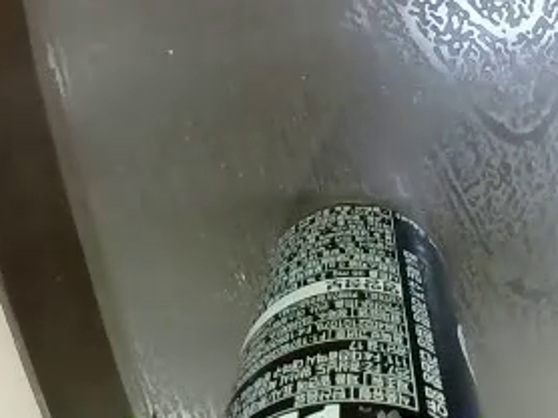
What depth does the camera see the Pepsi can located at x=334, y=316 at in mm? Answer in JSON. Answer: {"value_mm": 148}
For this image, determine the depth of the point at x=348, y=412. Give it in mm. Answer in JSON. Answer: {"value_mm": 113}
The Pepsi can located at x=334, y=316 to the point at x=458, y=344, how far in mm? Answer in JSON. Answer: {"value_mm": 28}
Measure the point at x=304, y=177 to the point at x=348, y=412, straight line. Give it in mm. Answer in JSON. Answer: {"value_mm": 104}
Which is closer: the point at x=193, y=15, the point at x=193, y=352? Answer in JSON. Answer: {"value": "point at x=193, y=15"}
